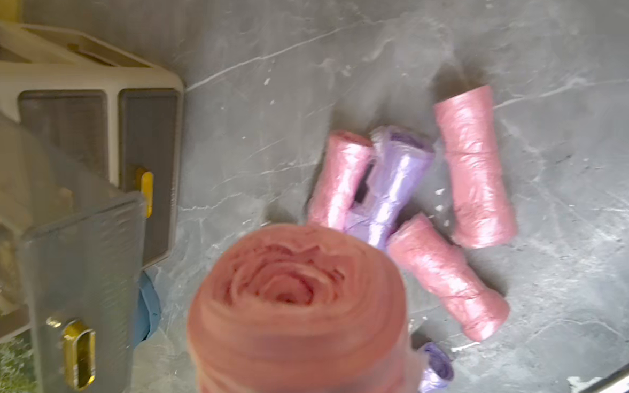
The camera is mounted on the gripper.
Check whether the distance from the camera to the spot at pixel (x=624, y=382) exceeds 0.4 m. Reply YES or NO.
=> NO
Depth order question: does the spot at pixel (x=233, y=258) come after the spot at pixel (x=369, y=19) going away from the camera? Reply YES or NO.
=> NO
please estimate depth for the spot at pixel (x=481, y=115)
Reply in plain English.
=> Estimated at 0.244 m.
